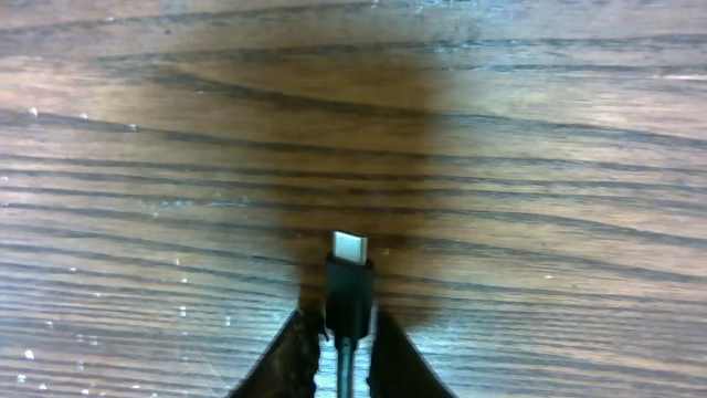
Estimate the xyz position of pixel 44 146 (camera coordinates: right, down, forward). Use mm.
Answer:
(-74, -12, 86)

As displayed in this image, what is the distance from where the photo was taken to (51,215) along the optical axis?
0.300ft

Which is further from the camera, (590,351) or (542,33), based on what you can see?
(590,351)

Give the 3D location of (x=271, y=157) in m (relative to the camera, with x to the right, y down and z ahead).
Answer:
(-0.019, -0.009, 0.084)

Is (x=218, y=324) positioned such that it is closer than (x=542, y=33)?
No

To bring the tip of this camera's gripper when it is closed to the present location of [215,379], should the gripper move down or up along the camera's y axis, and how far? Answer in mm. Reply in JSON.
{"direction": "down", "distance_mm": 19}

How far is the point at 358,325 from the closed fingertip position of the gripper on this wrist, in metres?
0.005

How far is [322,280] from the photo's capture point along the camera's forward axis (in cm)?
9.3

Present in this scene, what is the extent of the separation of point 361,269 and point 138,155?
6.0 cm

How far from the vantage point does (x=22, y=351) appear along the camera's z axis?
10.6 centimetres

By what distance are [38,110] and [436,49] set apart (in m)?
0.092

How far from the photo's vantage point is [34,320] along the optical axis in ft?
0.335

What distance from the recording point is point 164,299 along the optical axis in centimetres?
9.7

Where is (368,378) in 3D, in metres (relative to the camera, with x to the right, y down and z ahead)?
(0.005, 0.050, 0.099)

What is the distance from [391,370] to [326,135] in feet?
0.165

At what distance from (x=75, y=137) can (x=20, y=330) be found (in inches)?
2.50

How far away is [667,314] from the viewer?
0.090 meters

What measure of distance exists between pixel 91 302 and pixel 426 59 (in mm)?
109

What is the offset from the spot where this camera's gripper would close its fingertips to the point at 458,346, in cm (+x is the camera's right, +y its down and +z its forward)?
(2.9, 0.5, 0.2)

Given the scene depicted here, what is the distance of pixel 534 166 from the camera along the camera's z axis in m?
0.081

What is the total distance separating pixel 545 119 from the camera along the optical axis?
7.8 cm

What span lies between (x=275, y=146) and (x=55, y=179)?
0.187ft

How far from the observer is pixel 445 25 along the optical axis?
7.3cm

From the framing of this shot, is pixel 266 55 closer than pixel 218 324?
Yes

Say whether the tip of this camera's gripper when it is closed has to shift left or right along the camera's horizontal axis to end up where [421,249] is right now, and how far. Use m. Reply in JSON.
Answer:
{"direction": "right", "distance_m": 0.018}
